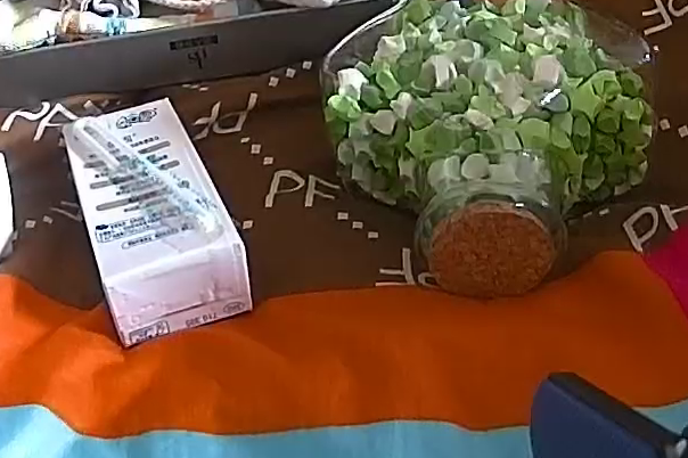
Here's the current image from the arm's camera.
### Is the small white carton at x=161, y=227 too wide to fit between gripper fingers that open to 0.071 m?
no

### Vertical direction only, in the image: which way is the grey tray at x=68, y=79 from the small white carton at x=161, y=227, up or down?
up

